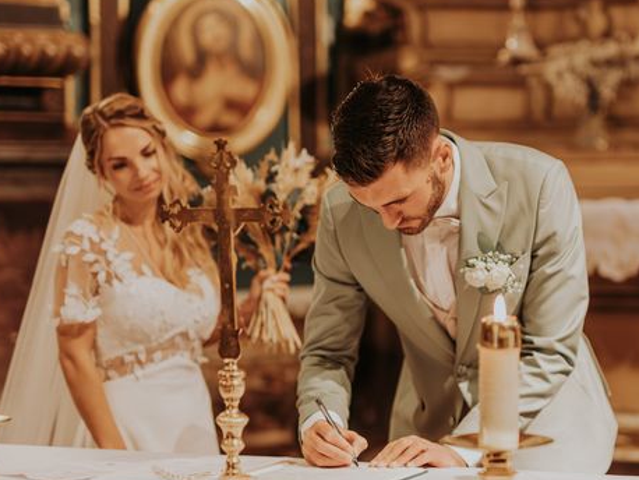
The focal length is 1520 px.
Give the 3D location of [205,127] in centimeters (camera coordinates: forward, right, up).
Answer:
(802, -60, 59)

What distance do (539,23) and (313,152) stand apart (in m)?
1.39

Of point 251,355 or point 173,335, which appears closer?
point 173,335

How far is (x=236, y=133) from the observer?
318 inches

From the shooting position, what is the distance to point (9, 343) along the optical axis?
20.4 feet

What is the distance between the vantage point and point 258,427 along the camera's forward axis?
7.43 metres

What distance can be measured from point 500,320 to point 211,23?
5856 mm

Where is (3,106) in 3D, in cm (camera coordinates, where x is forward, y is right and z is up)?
(652, -134, 57)

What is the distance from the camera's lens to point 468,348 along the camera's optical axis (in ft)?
11.5

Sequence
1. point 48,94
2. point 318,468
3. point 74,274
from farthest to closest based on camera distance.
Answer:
point 48,94 → point 74,274 → point 318,468

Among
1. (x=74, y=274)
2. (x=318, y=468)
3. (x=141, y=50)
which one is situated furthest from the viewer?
(x=141, y=50)

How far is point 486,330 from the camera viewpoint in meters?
2.32

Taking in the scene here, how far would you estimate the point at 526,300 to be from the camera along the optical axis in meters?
3.49

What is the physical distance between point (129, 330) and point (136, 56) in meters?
3.87

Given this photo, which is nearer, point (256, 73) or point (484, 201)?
point (484, 201)

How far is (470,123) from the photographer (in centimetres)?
803

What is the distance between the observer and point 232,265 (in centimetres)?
269

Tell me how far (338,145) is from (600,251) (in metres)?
3.79

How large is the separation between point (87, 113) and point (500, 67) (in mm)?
4199

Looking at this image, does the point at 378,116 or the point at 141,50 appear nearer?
the point at 378,116

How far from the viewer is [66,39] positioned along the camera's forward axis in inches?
257

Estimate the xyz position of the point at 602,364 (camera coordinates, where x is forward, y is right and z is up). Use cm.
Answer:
(695, 129, -57)

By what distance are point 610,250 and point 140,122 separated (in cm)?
313
